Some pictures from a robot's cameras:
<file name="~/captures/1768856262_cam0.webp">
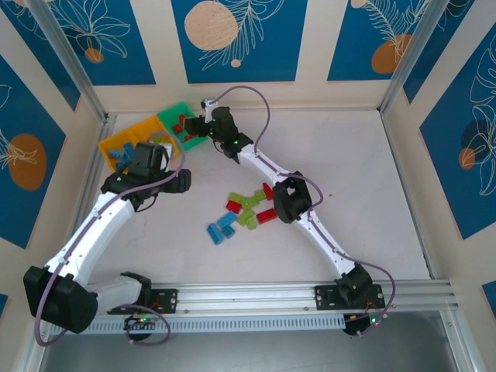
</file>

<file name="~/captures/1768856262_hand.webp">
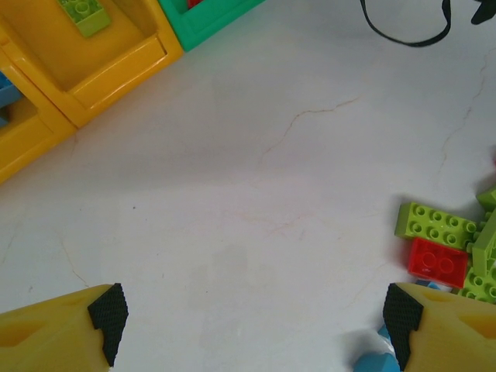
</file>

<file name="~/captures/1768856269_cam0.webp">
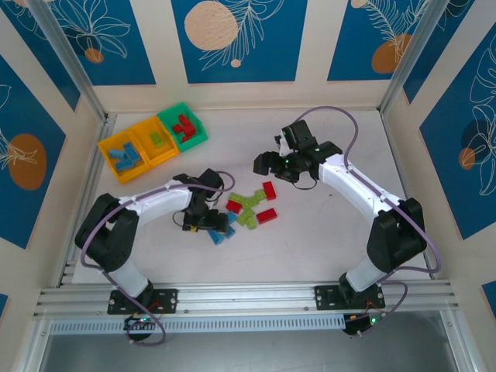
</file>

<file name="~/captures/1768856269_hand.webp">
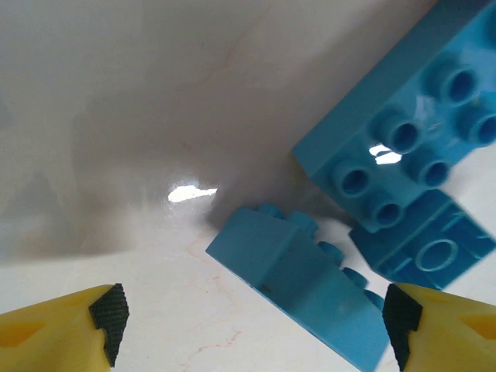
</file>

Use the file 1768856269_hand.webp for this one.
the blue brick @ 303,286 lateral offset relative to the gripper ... 1.4 centimetres right
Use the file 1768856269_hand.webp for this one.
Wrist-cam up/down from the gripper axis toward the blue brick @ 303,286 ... up
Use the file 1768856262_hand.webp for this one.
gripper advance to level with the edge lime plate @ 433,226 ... 16.3 centimetres
